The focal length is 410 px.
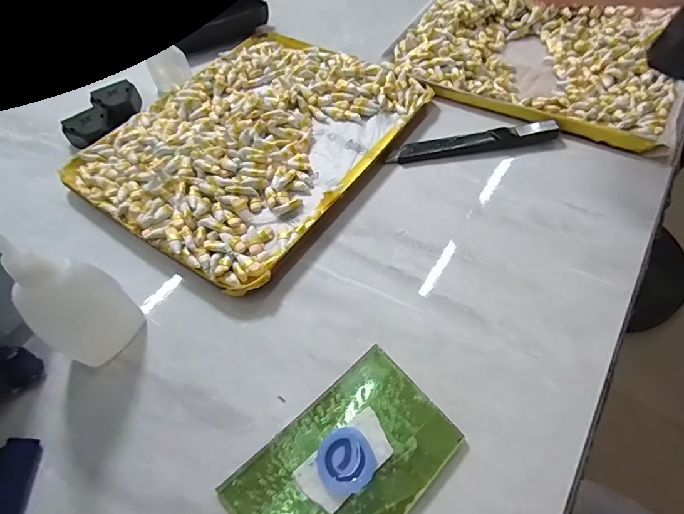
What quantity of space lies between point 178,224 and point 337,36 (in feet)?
0.910

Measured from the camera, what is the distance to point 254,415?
0.214 m

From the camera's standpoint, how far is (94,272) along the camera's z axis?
0.706ft

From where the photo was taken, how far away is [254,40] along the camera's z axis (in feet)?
1.334

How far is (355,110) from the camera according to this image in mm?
340

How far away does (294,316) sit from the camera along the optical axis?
24.7 centimetres

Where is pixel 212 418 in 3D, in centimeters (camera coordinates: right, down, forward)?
(-6.8, 8.5, 21.4)

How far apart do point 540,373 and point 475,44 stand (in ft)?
1.006

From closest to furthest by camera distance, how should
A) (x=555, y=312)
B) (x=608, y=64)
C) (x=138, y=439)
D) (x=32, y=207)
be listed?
1. (x=138, y=439)
2. (x=555, y=312)
3. (x=32, y=207)
4. (x=608, y=64)

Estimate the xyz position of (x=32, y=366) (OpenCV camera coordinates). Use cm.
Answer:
(-17.3, 6.1, 22.8)

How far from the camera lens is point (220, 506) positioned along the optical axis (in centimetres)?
19.2

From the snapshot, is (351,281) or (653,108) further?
(653,108)

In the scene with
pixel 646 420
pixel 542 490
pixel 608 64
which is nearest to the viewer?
pixel 542 490

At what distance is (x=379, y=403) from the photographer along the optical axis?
210mm

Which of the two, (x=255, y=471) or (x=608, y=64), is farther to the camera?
(x=608, y=64)

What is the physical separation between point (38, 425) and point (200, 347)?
0.295 ft

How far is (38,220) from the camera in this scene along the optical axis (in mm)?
296

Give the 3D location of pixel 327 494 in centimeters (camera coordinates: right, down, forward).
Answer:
(-0.7, 10.8, 18.6)

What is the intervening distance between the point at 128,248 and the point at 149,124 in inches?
4.36

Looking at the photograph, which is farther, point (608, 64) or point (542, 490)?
point (608, 64)

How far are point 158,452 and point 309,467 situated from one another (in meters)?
0.079

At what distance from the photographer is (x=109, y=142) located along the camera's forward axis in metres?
0.325

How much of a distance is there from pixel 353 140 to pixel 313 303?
14.5 centimetres
